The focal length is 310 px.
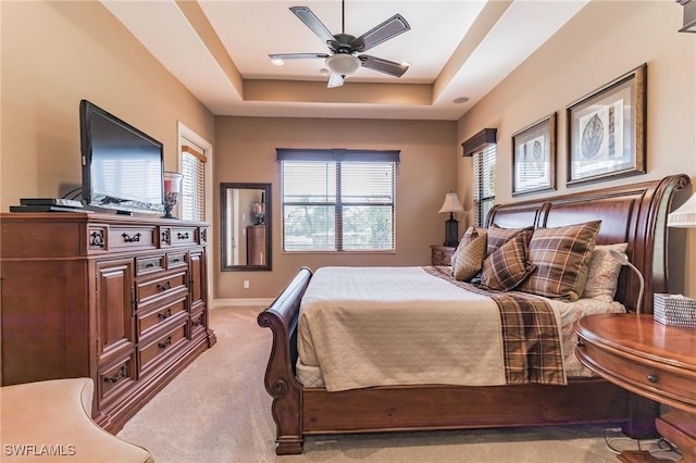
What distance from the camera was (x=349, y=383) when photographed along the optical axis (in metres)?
1.60

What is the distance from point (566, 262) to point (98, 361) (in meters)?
2.71

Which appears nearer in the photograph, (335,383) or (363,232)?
(335,383)

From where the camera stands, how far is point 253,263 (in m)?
4.79

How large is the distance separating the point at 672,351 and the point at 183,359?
300 cm

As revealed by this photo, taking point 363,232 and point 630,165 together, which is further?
point 363,232

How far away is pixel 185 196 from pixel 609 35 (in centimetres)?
437

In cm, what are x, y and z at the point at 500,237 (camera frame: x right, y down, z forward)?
(124, 5, 253)

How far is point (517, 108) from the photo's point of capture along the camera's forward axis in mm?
3295

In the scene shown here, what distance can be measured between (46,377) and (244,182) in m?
3.49

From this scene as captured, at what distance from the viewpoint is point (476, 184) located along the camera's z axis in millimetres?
4297

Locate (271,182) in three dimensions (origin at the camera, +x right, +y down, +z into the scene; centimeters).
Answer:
(-117, -75, 475)

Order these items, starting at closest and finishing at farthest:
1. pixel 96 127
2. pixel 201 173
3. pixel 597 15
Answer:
pixel 96 127 → pixel 597 15 → pixel 201 173

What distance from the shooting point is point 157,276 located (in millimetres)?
2299

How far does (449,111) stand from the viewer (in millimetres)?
4508

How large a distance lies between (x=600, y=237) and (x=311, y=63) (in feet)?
11.1

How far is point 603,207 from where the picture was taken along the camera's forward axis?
207cm

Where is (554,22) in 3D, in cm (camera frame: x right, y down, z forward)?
(166, -169, 252)

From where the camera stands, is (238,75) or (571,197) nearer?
(571,197)

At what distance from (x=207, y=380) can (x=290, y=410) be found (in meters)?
1.16

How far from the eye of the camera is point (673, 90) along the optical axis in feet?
5.75

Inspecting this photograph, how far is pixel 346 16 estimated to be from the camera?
9.81 ft

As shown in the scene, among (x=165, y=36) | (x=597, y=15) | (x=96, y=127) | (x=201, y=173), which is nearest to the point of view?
(x=96, y=127)
